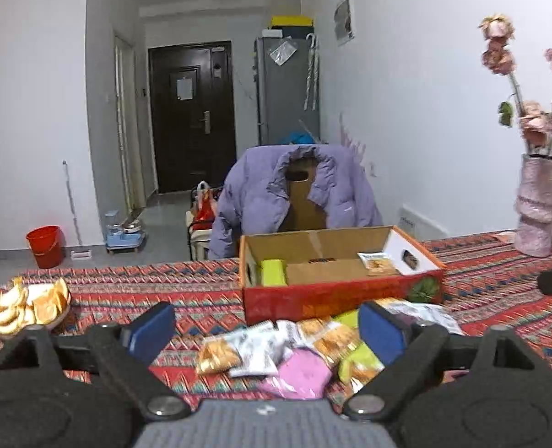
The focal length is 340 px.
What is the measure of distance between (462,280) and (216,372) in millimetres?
487

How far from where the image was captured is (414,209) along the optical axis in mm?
1567

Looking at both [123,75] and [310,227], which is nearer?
[310,227]

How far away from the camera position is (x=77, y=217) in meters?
2.575

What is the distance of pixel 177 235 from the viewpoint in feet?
10.210

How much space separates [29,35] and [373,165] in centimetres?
295.2

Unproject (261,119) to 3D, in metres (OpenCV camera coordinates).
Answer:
(-0.135, -0.966, 3.057)

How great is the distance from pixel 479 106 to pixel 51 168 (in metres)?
2.948

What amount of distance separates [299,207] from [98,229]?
206.3 cm

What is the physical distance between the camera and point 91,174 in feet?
8.171

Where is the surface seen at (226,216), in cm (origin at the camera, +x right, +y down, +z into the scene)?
(-20.4, -3.2, 139.9)

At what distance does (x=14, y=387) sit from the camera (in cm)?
5.0

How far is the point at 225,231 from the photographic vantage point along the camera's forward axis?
1434 millimetres

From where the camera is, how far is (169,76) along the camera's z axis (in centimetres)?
434.4

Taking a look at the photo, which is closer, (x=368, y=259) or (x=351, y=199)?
(x=368, y=259)

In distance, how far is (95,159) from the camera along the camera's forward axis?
2.571m

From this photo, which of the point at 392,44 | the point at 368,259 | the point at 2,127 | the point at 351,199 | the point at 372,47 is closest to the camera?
the point at 368,259

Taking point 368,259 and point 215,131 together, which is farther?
point 215,131

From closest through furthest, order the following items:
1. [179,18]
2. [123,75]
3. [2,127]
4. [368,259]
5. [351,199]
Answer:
[368,259]
[351,199]
[2,127]
[123,75]
[179,18]

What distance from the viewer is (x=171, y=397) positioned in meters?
0.062

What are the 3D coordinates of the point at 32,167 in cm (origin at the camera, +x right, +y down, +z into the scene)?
(-207.3, -48.4, 235.8)

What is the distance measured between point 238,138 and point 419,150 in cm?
359.2

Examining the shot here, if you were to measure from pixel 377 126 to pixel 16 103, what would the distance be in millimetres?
2853
